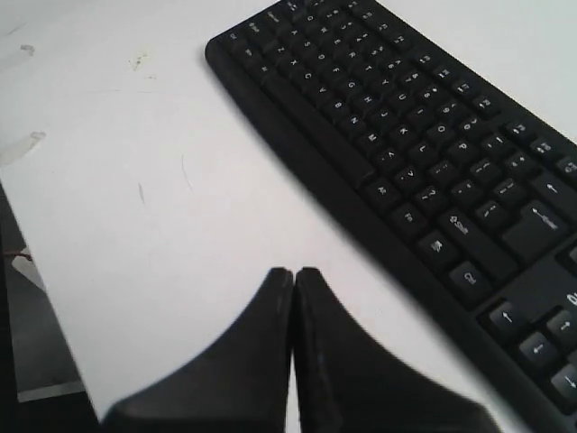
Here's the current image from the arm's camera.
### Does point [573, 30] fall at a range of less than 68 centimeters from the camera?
Yes.

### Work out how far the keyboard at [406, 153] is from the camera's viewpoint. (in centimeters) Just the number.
29.0

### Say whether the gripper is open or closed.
The gripper looks closed.

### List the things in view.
A black keyboard, a white table and a black gripper.

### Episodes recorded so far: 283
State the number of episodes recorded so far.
283 episodes

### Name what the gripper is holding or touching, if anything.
Nothing.

